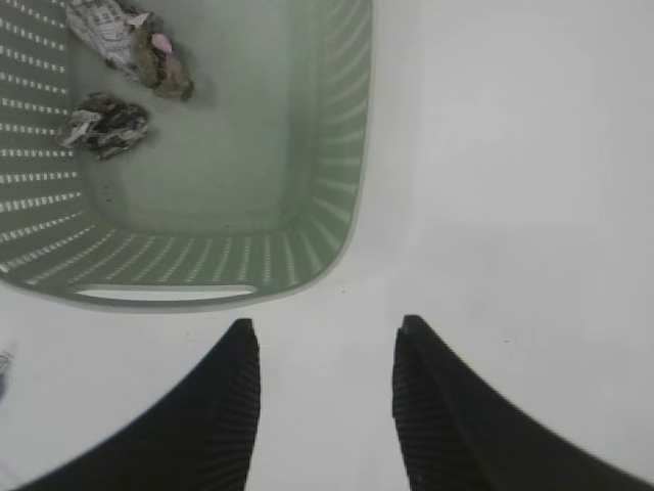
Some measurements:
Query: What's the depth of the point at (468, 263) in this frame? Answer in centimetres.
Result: It's 29 centimetres away.
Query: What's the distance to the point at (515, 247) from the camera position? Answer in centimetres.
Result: About 29 centimetres from the camera.
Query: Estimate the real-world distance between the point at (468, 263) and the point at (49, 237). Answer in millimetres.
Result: It comes to 217 millimetres.
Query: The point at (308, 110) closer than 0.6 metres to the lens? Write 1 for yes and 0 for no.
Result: 1
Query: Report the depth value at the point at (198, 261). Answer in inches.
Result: The depth is 9 inches.
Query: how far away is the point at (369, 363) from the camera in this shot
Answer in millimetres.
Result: Depth: 292 millimetres.
